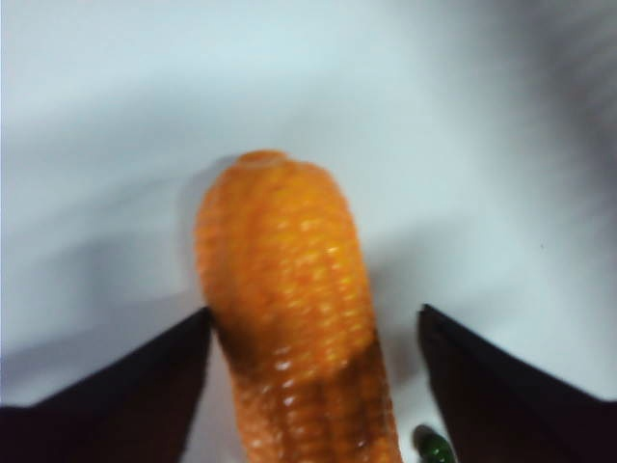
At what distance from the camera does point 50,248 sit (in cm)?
15.6

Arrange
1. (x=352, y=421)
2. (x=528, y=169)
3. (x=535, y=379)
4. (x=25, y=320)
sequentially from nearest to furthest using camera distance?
(x=535, y=379) < (x=352, y=421) < (x=25, y=320) < (x=528, y=169)

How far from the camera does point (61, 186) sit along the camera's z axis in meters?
0.161

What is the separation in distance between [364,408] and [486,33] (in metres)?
0.172

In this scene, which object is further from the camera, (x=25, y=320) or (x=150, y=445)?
(x=25, y=320)

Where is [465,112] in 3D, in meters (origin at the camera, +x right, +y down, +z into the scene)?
(0.065, -0.052, 0.191)

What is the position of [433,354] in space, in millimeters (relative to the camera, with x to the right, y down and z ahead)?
(31, 33, 117)

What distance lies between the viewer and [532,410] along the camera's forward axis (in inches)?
3.02

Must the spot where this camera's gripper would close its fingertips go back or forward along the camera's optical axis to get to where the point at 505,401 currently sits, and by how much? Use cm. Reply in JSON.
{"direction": "back", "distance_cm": 4.8}

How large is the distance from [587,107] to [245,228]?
17.2cm

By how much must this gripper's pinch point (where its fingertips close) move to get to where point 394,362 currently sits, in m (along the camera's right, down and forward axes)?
(0.030, 0.023, 0.036)

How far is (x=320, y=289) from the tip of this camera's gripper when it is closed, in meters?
0.017

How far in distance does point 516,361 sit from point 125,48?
0.570ft

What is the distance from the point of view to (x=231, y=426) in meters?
0.155

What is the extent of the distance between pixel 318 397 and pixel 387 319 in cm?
6.2

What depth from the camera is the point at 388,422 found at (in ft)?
0.418

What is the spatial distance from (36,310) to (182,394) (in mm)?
79

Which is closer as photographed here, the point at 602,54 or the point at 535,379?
the point at 535,379

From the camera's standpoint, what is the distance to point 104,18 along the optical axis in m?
0.174

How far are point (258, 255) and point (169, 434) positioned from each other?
0.156 feet

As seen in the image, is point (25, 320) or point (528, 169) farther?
point (528, 169)

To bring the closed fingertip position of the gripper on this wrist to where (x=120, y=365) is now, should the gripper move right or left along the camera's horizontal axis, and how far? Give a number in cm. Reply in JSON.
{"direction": "left", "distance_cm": 4.2}

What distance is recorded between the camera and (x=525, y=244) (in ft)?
0.609

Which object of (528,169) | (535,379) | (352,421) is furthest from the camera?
(528,169)

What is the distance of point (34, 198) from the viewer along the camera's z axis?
0.158 meters

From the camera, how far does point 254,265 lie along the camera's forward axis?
118mm

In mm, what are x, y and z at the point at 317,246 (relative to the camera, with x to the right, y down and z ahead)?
(0, 4, 122)
